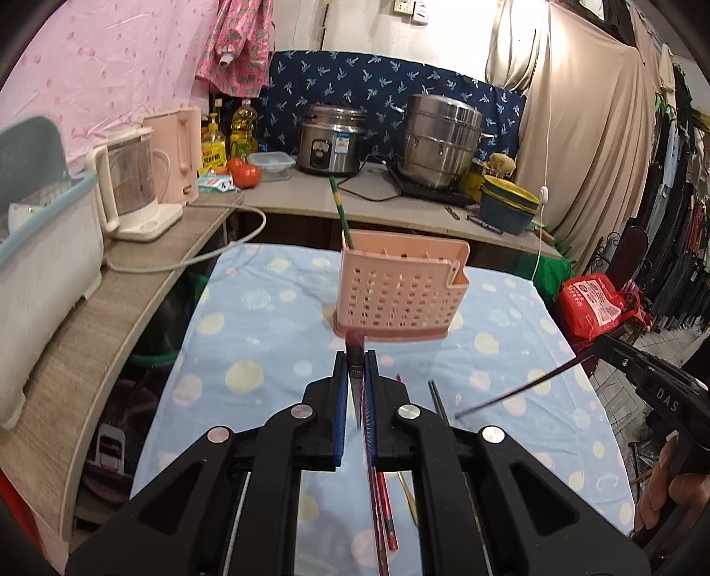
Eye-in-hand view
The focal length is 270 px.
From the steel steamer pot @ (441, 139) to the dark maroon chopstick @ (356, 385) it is 87.1 cm.
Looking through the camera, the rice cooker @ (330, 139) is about 83.4 cm away.
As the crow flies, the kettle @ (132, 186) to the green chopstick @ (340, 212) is 43.6 cm.
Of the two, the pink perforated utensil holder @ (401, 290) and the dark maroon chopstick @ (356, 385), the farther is the pink perforated utensil holder.
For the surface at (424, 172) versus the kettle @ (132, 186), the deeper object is the surface at (424, 172).
